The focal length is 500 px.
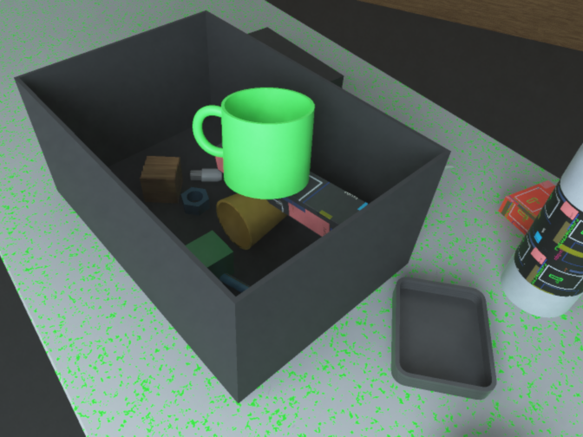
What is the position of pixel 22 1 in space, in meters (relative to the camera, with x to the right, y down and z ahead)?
(-0.567, -0.460, 1.017)

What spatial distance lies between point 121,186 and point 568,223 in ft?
1.33

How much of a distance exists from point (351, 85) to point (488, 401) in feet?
1.81

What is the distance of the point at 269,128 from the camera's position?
0.46 metres

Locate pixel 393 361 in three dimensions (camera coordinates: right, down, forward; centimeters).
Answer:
(10.0, 14.1, 49.9)

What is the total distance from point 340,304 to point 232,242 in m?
0.16

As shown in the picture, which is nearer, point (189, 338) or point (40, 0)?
point (189, 338)

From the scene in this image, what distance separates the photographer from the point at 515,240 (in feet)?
2.09

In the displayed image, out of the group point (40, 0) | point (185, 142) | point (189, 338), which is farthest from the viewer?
point (40, 0)

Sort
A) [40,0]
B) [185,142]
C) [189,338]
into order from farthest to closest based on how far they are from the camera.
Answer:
[40,0] > [185,142] > [189,338]

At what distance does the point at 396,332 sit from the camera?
1.683 feet

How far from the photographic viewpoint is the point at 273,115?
542 millimetres

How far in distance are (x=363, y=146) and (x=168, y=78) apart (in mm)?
291

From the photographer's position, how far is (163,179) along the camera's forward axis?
0.61 m

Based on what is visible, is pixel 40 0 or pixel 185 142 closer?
pixel 185 142

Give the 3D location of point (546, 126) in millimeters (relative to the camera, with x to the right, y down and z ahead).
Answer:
(1199, -436, 2443)

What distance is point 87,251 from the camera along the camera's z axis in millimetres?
580

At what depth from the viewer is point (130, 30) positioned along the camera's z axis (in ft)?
3.13

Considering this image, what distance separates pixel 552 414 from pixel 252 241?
13.29 inches

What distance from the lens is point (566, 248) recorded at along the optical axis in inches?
19.31

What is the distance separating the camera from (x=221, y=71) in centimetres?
68.8

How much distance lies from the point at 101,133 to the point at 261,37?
1.188ft
